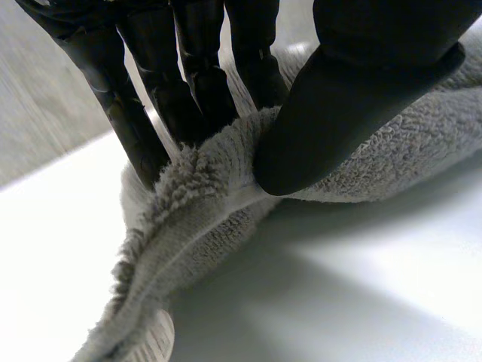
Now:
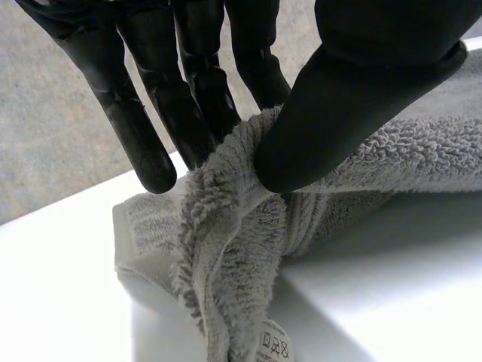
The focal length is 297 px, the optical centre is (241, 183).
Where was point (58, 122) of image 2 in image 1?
out of view
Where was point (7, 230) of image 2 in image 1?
out of view
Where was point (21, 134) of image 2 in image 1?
out of view
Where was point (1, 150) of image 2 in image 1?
out of view
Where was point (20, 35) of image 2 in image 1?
out of view
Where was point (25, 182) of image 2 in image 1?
out of view
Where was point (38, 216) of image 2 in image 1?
out of view
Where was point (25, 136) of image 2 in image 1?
out of view
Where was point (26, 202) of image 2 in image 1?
out of view
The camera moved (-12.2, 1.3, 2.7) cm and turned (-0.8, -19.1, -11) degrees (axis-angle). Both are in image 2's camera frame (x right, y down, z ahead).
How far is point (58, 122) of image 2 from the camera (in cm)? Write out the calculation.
Same point in image 1: out of view, so can't triangulate
Depth by eye ≈ 56.2 cm
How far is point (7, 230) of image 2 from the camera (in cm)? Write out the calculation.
Same point in image 1: out of view, so can't triangulate
Depth by eye ≈ 51.1 cm
